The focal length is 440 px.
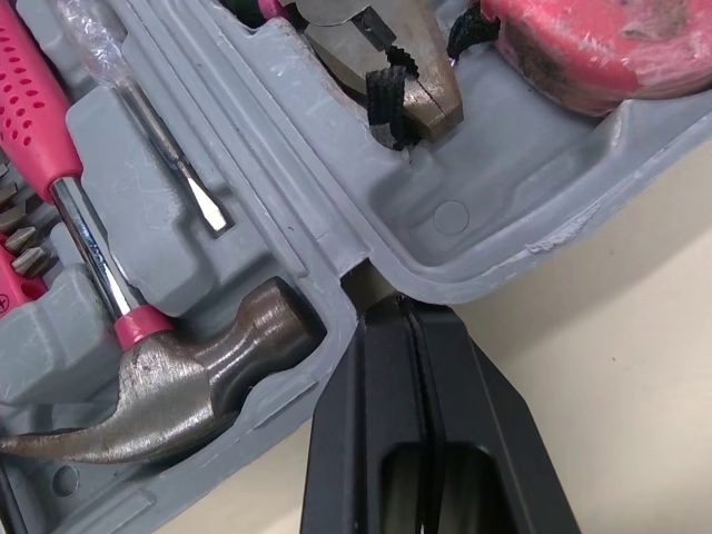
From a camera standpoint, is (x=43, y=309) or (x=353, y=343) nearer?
(x=353, y=343)

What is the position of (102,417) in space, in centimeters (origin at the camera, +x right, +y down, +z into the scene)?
(-6.3, 3.6, 10.6)

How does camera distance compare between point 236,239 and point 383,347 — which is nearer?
point 383,347

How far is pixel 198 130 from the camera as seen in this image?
0.354 ft

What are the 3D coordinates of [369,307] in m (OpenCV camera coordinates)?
(0.003, 0.009, 0.098)

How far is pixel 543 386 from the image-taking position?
3.78 inches

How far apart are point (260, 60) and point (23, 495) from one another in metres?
0.123

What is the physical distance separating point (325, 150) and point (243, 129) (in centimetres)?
2.1

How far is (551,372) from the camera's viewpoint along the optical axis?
3.80 inches

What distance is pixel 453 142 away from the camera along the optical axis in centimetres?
10.3

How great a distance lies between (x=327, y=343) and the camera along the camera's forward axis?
0.089m

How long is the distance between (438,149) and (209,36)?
6.6 centimetres

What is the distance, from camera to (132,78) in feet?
0.390

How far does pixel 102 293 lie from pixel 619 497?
0.409ft

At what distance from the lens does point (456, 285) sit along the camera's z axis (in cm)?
8.6

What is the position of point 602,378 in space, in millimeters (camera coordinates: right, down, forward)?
(53, 24, 95)

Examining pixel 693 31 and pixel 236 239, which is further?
pixel 236 239

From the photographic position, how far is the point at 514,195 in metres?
0.096

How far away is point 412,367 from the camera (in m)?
0.071

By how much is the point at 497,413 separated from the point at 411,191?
0.053m

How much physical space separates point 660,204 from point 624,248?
1.2 cm
